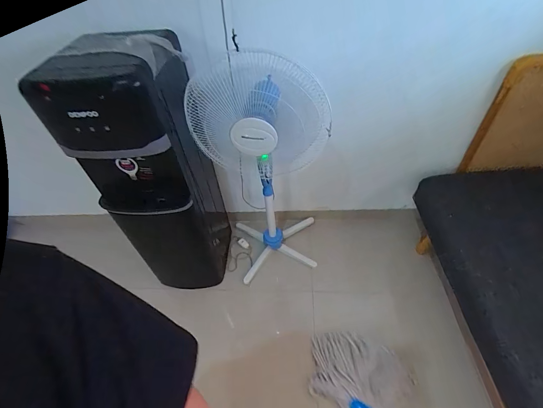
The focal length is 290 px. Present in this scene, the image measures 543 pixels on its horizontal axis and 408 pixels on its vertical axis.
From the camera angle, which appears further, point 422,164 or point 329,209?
point 329,209

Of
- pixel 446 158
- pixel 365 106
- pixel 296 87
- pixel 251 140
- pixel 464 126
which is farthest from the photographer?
pixel 446 158

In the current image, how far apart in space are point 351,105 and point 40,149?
1038 millimetres

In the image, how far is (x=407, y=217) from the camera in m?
1.510

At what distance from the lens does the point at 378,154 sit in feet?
4.248

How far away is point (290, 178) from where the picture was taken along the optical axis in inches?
56.10

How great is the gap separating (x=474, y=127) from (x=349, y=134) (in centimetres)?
50.0

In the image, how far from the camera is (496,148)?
1.215 m

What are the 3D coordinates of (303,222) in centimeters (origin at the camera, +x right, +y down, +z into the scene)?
(18.2, 10.7, 161.7)

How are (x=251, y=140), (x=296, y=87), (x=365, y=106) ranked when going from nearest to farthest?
(x=296, y=87), (x=251, y=140), (x=365, y=106)

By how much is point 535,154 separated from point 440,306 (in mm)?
759

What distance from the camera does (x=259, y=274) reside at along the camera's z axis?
1.486 meters

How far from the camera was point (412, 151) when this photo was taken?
1.264 metres

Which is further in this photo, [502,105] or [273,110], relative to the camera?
[502,105]

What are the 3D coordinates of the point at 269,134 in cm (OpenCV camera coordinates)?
(-0.6, -19.3, 80.0)

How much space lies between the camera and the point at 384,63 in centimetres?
82.3

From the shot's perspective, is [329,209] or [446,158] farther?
[329,209]

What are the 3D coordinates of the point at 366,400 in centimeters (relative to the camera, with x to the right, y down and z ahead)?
(34.9, 71.9, 105.0)

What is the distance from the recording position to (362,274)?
1457 millimetres

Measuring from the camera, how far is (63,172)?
3.132 feet

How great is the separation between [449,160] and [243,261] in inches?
43.14

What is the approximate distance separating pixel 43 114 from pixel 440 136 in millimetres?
1367

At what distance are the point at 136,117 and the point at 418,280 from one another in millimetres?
1338
